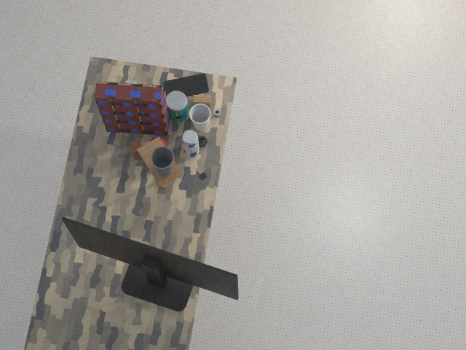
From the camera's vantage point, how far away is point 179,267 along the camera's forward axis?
2.983 metres

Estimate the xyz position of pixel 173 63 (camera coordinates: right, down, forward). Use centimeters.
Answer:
(-24.6, -46.0, 417.2)

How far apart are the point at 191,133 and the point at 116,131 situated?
0.294 meters

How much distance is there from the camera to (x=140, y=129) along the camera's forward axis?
337.2 cm

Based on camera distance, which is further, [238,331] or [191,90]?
[238,331]

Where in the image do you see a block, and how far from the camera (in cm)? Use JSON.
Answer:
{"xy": [202, 100], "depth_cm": 341.1}

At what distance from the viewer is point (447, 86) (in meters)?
4.126

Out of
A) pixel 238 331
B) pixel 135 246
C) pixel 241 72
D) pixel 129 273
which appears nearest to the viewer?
pixel 135 246

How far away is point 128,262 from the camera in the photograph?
3.165 metres

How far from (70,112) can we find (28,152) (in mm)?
234

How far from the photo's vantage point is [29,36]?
13.841 ft

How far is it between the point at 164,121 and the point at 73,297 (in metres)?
0.640

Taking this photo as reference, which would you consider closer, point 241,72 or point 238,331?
point 238,331

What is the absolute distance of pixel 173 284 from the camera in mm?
3245

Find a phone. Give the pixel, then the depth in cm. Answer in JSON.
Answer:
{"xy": [188, 84], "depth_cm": 346.4}

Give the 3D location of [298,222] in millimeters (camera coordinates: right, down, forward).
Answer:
(255, 187, 3953)

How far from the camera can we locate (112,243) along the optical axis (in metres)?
2.973

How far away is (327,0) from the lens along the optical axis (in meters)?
4.256

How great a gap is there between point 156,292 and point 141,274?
78 millimetres
